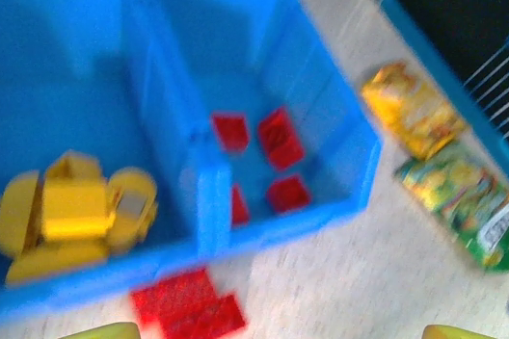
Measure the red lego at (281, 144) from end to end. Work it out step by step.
Actual size ~ 6.0 cm
Edge pixels: (269, 115), (291, 166)
Apparent size = sqrt((291 - 269)**2 + (166 - 115)**2) = 56 px
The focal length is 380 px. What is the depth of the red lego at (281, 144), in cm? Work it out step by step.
Depth = focal length * actual size / apparent size = 380 * 6.0 / 56 = 40.7 cm
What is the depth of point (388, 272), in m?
0.40
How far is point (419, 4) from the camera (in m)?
0.65
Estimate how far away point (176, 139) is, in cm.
26.9
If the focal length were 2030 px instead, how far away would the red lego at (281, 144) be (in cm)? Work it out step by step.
Depth = focal length * actual size / apparent size = 2030 * 6.0 / 56 = 217.5 cm
